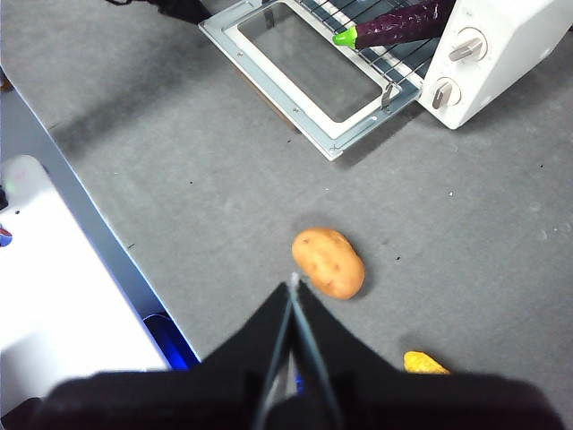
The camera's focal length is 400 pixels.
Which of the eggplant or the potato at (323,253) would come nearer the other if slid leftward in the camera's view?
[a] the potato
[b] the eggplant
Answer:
b
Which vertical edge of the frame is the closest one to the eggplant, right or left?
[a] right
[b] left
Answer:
a
